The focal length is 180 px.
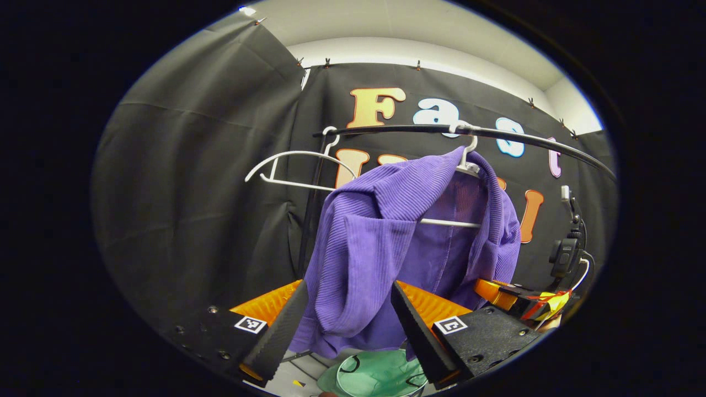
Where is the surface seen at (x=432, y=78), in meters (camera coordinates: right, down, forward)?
(0.441, -0.761, 0.654)

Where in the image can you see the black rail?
(496, 134)

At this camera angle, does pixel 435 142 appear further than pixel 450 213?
Yes

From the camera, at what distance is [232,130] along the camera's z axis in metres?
0.498

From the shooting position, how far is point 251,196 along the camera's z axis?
666mm

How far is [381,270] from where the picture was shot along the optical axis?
0.167 m

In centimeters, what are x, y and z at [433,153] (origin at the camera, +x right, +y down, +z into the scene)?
(32.7, -22.1, 63.0)

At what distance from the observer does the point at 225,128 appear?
46.3 cm

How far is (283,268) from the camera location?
2.813ft

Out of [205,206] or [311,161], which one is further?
[311,161]

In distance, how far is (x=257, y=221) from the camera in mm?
714

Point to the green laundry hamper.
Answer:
[380, 375]

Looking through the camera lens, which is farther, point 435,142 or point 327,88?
point 327,88

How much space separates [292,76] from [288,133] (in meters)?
0.432

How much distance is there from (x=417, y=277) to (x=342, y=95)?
97.1 cm

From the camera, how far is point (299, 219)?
2.930 ft

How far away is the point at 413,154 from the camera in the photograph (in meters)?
0.663

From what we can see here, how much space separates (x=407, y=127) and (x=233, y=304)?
984 mm

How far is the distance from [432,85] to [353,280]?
1.019 metres
